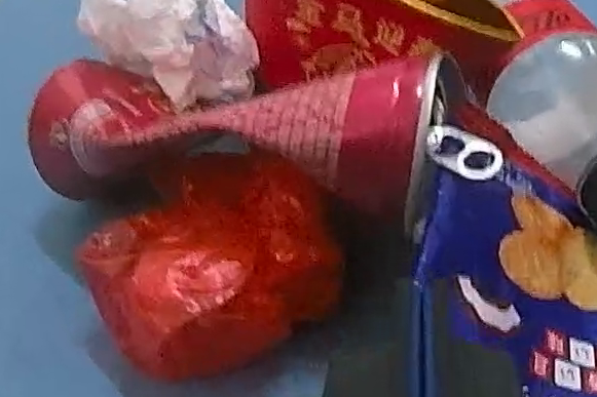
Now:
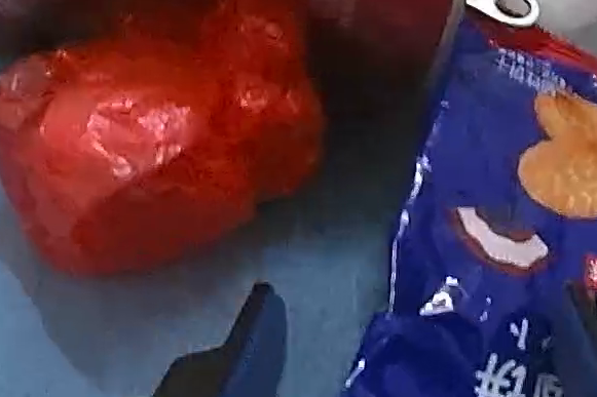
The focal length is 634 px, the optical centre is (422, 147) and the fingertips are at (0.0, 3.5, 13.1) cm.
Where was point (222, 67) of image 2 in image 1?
[260, 228]
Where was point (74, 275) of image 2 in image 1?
[159, 381]
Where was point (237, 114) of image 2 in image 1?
[273, 264]
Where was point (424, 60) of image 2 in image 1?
[400, 214]
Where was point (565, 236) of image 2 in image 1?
[530, 311]
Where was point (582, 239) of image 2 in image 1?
[542, 315]
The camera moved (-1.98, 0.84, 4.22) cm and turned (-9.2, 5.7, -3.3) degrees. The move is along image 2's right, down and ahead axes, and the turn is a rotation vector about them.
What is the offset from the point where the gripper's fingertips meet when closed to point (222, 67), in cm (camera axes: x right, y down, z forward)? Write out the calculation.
Same point in image 1: (260, 228)
Lens distortion: too large to triangulate
Depth by eye ≈ 11.5 cm
Right of the camera ≈ -3.8 cm
Down from the camera ≈ -1.5 cm
Offset = (right, down, depth) - fingertips = (-3.8, -1.5, 11.5) - (0.0, 3.5, 13.1) = (-3.8, -5.0, -1.6) cm
Between the fingers? no
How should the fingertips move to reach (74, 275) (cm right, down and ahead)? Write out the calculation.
Same point in image 1: (159, 381)
Lens distortion: too large to triangulate
Depth by eye ≈ 11.9 cm
Right of the camera ≈ -7.5 cm
Down from the camera ≈ 2.7 cm
Offset = (right, down, depth) - fingertips = (-7.5, 2.7, 11.9) - (0.0, 3.5, 13.1) = (-7.5, -0.8, -1.2) cm
Between the fingers? no
